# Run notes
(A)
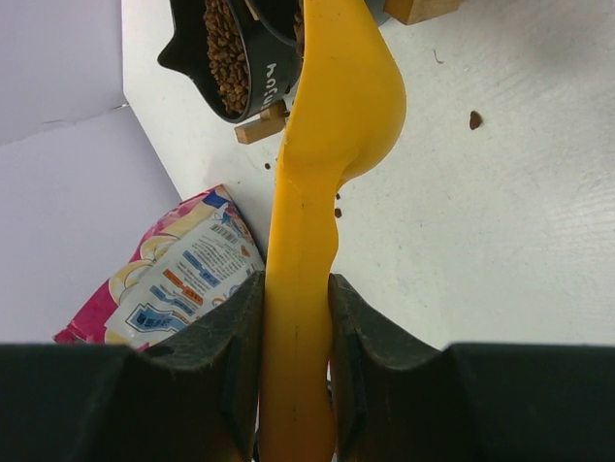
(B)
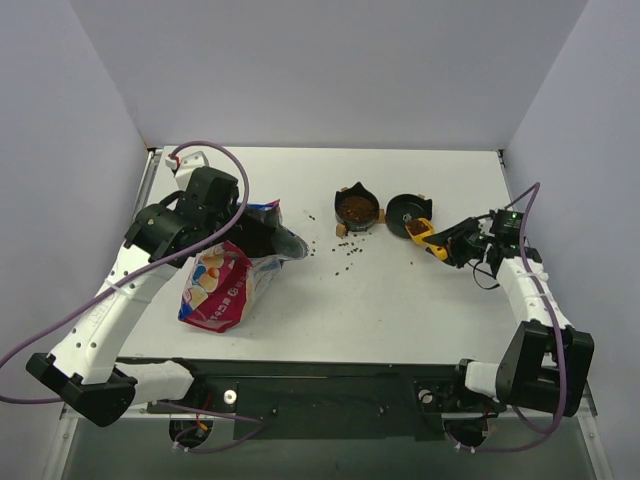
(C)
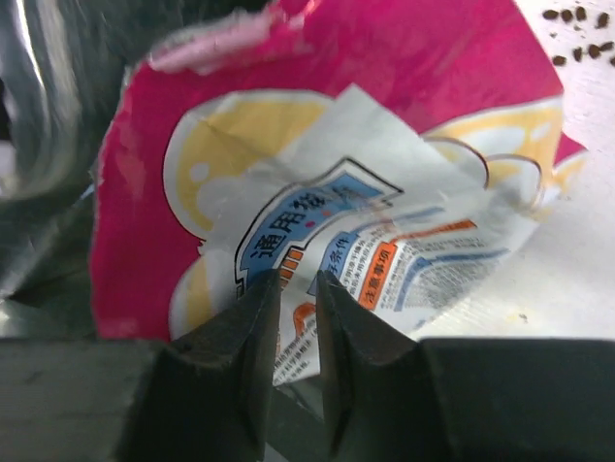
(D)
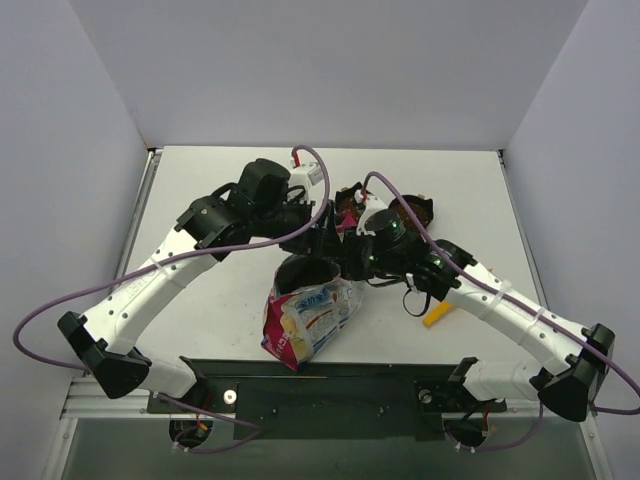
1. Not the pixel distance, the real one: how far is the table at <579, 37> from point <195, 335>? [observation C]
roughly 35 centimetres
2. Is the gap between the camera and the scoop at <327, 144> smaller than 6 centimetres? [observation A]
No.
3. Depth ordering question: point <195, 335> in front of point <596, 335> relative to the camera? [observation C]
Yes.
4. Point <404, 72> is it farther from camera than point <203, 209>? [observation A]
No.
